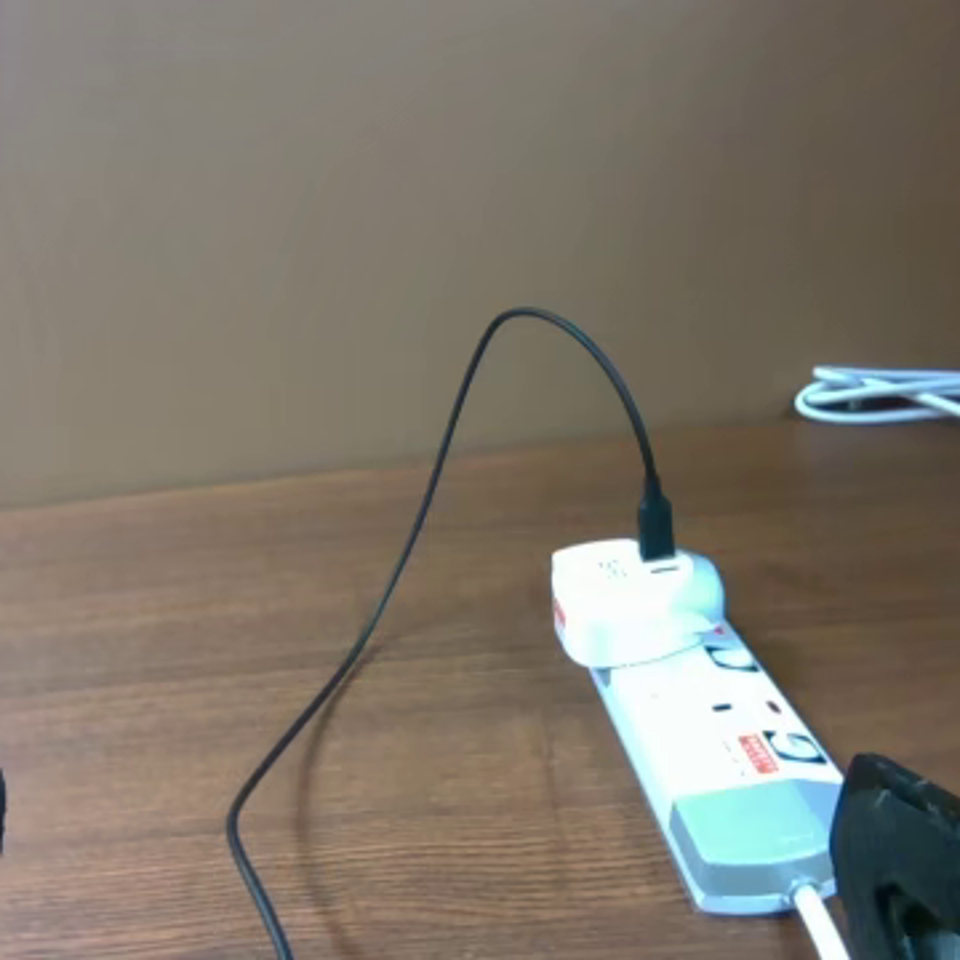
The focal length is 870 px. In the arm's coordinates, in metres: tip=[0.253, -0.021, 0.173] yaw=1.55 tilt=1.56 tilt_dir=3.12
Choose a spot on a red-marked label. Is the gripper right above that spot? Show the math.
Red-marked label: pixel (756, 748)
Going straight down, the gripper lands: below the picture
Offset right in the picture ~ 0.105 m
Offset up in the picture ~ 0.169 m
Picture right, in the arm's axes = (cos(yaw), sin(yaw)) = (cos(1.55), sin(1.55)) = (0.021, 1.000)
Picture up, in the arm's axes = (-sin(yaw), cos(yaw)) = (-1.000, 0.021)
Move = offset right * picture right + offset up * picture up = 0.105 * (0.021, 1.000) + 0.169 * (-1.000, 0.021) = (-0.167, 0.109) m
Goal = tip + move = (0.253, -0.021) + (-0.167, 0.109) = (0.086, 0.088) m
Length of the move = sqrt((-0.167)**2 + 0.109**2) = 0.199 m
Lined up (within 0.02 m)? 0.199 >= 0.02, so no
